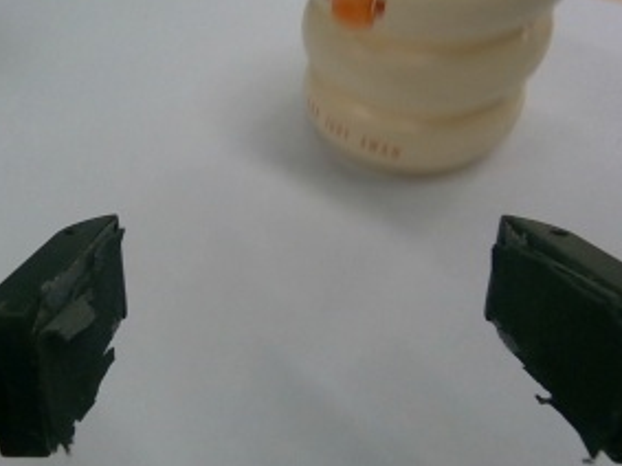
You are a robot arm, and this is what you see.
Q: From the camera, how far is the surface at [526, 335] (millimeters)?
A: 91 millimeters
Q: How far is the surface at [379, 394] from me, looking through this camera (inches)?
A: 6.6 inches
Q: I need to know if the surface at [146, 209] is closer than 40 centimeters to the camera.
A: yes
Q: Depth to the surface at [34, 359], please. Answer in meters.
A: 0.063 meters
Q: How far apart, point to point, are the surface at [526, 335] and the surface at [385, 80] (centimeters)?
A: 12.5 centimeters
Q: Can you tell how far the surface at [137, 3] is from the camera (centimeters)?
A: 34.0 centimeters
